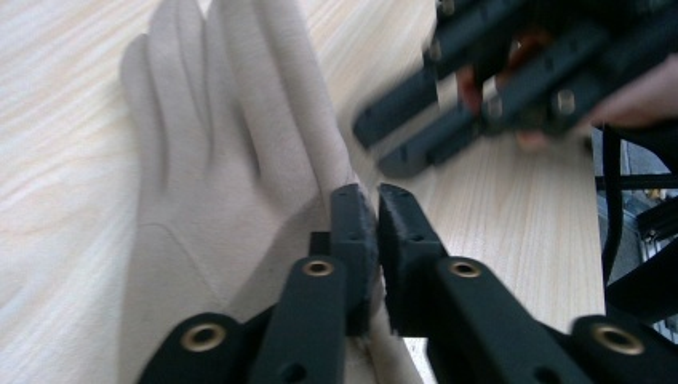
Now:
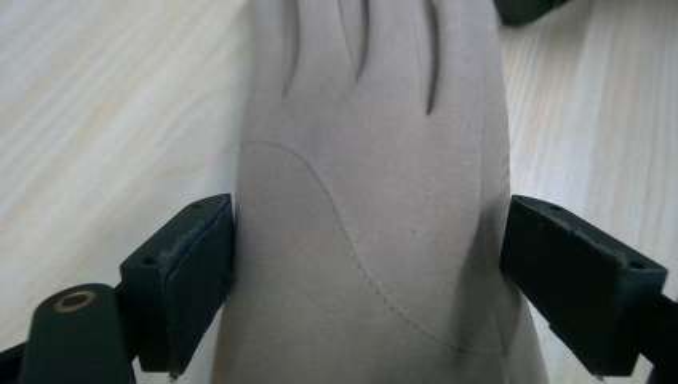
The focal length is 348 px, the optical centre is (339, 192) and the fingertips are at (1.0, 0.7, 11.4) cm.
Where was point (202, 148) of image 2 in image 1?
[45, 212]
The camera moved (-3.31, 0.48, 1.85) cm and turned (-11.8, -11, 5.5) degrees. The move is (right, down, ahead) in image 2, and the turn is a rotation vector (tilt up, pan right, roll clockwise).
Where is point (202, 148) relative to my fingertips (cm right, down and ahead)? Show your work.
In image 1: (45, 212)
Lens distortion: small
Without the rotation = (45, 212) rotated by (11.8, 11, -5.5) degrees = (144, 164)
Shift in x = 144 - 202 = -58 px
Pixels from centre = 144 - 339 = -195 px
Depth = (focal length · move right - pixels from centre · move ahead) / shift = (348 · (-3.31) - (-195) · 1.85) / (-58) = (-1151.88 - (-360.75)) / (-58) = -791.13 / (-58) = 13.6 cm
Right of the camera = (x - centre x) · depth / focal length = (202 - 339) · 13.6 / 348 = -5.4 cm
Down from the camera = (y - centre y) · depth / focal length = (148 - 192) · 13.6 / 348 = -1.7 cm
From the fingertips = (right, down, depth) - fingertips = (-5.4, -1.7, 13.6) - (1.0, 0.7, 11.4) = (-6.4, -2.4, 2.2) cm
If I closed now, would that point be between the fingertips? no
